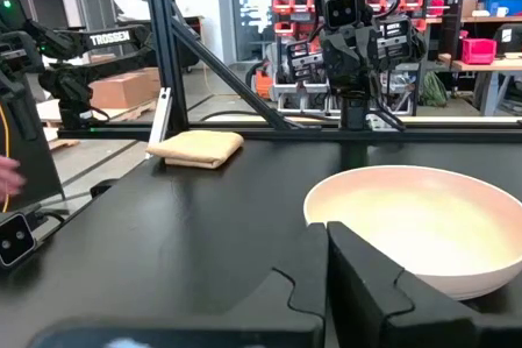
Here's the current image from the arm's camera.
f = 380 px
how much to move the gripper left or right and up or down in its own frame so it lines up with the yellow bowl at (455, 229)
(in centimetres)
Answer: 16.7 cm to the right / 14.2 cm down
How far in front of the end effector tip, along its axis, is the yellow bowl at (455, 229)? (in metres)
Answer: Around 0.259 m
